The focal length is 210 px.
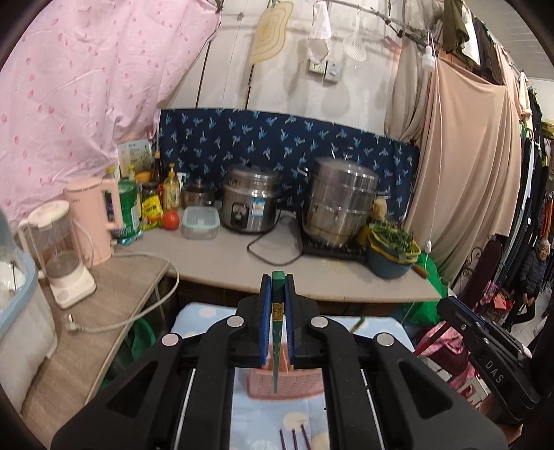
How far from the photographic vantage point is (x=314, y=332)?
7.1 cm

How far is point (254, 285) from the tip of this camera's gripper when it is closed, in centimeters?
51.6

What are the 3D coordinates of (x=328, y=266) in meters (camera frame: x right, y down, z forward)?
(0.193, 0.159, 0.786)

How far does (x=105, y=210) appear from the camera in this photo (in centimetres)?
48.4

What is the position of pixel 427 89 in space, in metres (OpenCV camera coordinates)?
(0.837, -0.758, 0.790)

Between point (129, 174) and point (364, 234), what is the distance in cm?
104.0

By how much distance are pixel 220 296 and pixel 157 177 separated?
0.637 meters

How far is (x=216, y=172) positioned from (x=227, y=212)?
1.163 feet

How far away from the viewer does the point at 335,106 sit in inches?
40.36

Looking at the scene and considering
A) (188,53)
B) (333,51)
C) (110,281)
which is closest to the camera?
(110,281)

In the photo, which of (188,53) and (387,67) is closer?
(188,53)

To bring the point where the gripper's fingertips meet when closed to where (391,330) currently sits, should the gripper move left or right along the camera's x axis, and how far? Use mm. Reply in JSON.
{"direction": "right", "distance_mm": 360}

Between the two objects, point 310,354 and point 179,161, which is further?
point 179,161

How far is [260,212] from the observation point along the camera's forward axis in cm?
85.5

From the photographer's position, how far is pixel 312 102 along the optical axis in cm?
101.6

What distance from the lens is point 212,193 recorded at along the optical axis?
1.006 meters

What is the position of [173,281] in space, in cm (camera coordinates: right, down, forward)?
(-42.2, 23.0, 76.6)

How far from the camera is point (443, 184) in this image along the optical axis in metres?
0.909

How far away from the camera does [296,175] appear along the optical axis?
3.560 feet

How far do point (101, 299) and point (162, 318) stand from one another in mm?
335

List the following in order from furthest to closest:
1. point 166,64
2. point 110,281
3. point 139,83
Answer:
point 166,64 > point 139,83 > point 110,281

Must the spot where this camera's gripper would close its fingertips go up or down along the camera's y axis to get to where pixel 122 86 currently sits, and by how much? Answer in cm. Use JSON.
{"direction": "up", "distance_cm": 60.6}

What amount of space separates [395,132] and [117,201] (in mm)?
1347

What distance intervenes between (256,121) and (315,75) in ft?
1.446

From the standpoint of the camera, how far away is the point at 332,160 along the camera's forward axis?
76.5 centimetres

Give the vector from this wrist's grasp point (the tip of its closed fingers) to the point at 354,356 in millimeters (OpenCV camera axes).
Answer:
(24, 7, -76)

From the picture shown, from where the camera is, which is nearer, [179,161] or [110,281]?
[110,281]
